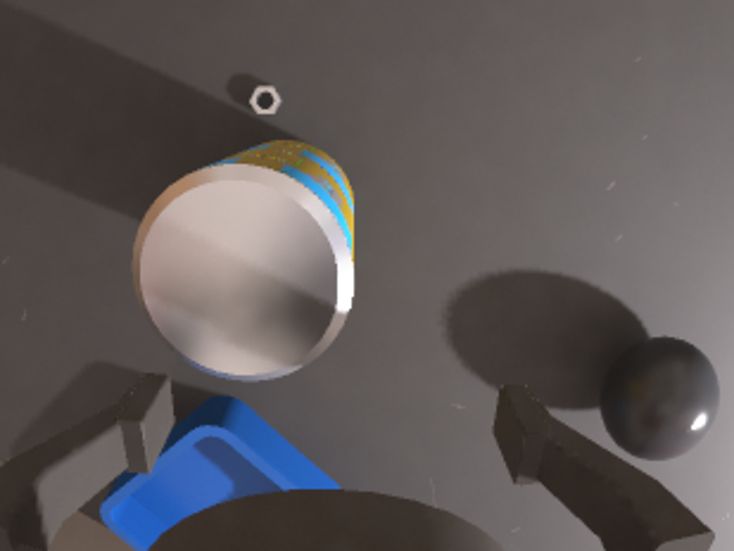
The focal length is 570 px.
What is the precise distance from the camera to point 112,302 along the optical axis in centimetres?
28.7

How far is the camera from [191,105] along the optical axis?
0.258 meters

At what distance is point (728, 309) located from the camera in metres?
0.297

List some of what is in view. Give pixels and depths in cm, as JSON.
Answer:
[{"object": "tray", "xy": [207, 471], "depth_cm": 31.5}, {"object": "ball", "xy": [659, 397], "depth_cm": 24.6}, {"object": "nut", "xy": [260, 108], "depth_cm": 25.3}, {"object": "can", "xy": [250, 262], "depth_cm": 15.6}]

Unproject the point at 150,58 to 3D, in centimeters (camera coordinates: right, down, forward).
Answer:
(-10.6, -10.5, 25.1)

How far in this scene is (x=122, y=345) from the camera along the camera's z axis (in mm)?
294

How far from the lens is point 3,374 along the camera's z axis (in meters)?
0.300

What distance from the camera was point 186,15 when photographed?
0.805 ft

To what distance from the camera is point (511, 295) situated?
0.951 ft

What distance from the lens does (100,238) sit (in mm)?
277
